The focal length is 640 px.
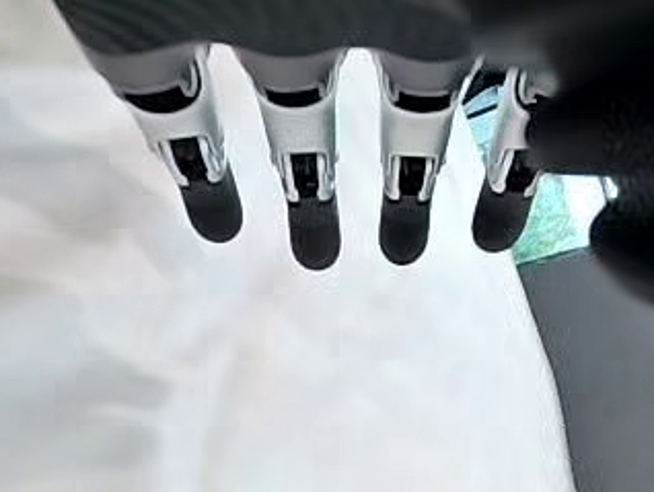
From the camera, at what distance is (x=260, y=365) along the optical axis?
0.865 feet

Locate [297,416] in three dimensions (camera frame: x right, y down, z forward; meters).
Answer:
(-0.013, 0.074, 0.272)

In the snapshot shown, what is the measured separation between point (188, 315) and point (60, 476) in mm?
75

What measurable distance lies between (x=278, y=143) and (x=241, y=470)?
0.13 m

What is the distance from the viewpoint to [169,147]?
0.15 meters

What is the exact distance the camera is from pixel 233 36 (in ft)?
0.27

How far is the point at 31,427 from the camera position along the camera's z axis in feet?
0.59

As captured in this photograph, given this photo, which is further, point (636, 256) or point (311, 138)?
point (311, 138)

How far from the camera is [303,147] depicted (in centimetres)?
15.8

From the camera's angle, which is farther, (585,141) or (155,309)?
(155,309)

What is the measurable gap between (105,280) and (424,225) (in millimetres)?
108

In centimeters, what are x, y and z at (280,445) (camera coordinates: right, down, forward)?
(-1.9, 8.2, 25.7)

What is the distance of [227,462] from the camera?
0.23m

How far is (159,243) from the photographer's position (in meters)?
0.24

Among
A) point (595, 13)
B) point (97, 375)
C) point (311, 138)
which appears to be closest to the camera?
point (595, 13)

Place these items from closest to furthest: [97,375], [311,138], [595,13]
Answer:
[595,13] < [311,138] < [97,375]

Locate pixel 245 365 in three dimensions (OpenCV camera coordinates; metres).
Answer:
(-0.033, 0.048, 0.256)

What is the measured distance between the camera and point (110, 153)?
236mm

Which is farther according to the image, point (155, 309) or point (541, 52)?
point (155, 309)

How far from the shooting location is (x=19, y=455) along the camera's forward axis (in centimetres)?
17.6

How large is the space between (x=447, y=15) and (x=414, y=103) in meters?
0.08

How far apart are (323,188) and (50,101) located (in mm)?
107
